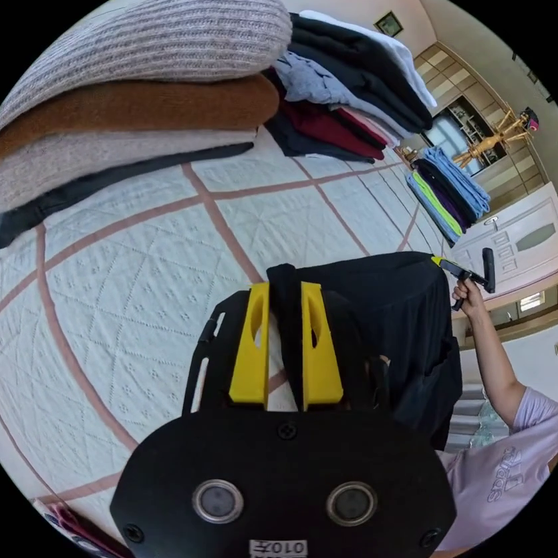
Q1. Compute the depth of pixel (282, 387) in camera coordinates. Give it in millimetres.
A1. About 184 millimetres

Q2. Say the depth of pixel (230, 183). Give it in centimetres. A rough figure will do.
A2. About 25 centimetres

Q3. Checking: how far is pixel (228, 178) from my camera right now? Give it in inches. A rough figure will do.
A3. About 10 inches

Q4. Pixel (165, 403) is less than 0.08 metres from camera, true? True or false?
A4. False

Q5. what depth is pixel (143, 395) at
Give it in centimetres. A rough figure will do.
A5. About 12 centimetres

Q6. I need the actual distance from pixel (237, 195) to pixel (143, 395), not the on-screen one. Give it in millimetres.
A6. About 263 millimetres

